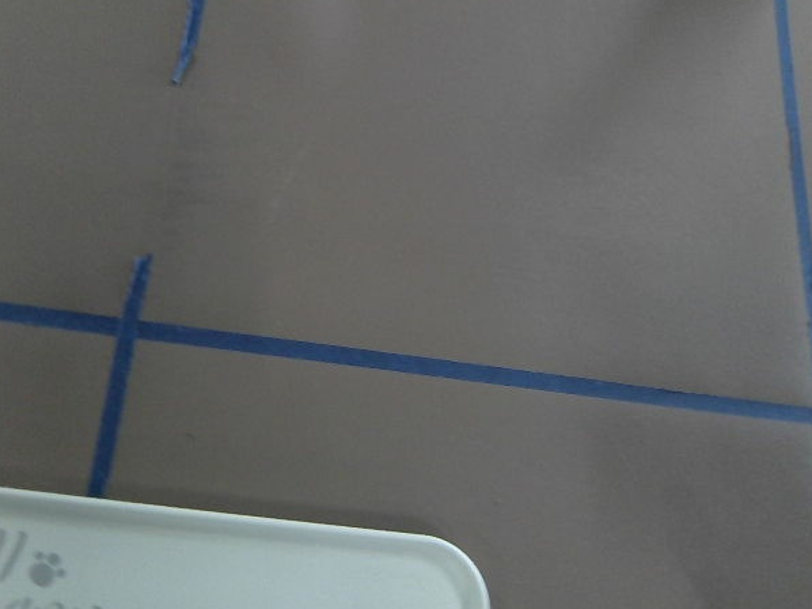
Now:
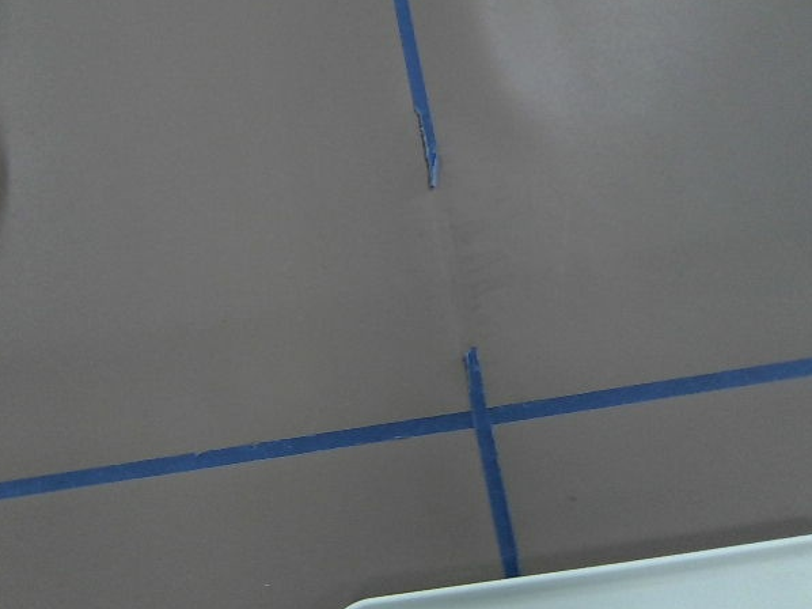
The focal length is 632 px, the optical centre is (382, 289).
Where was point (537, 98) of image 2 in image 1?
[317, 32]
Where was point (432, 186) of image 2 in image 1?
[173, 82]
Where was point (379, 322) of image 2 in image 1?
[59, 200]
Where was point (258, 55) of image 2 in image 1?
out of view
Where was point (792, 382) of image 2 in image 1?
[455, 383]
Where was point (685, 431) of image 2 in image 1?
[331, 400]
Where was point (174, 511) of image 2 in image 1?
out of view
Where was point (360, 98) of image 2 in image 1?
out of view
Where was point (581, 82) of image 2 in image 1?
[368, 31]
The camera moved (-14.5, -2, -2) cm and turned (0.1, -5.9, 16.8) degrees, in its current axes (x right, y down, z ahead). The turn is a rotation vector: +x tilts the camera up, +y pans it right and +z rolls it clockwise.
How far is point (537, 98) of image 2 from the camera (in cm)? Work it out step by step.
Match in image 1: (317, 32)
Lens distortion: small
With the camera's turn undone = (317, 32) rotated by (-0.1, 5.9, -16.8) degrees = (311, 56)
Shift in x = 311 − 537 = -226 px
Pixels from centre = 311 − 382 = -71 px
Depth = (focal length × move right − pixels from centre × move ahead) / shift = (632 × (-14.5) − (-71) × (-2)) / (-226) = (-9164 − 142) / (-226) = -9306 / (-226) = 41.2 cm
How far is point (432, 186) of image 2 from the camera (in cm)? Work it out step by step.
Match in image 1: (173, 82)
Lens distortion: small
With the camera's turn undone = (173, 82) rotated by (-0.1, 5.9, -16.8) degrees = (194, 148)
Shift in x = 194 − 432 = -238 px
Pixels from centre = 194 − 382 = -188 px
Depth = (focal length × move right − pixels from centre × move ahead) / shift = (632 × (-14.5) − (-188) × (-2)) / (-238) = (-9164 − 376) / (-238) = -9540 / (-238) = 40.1 cm
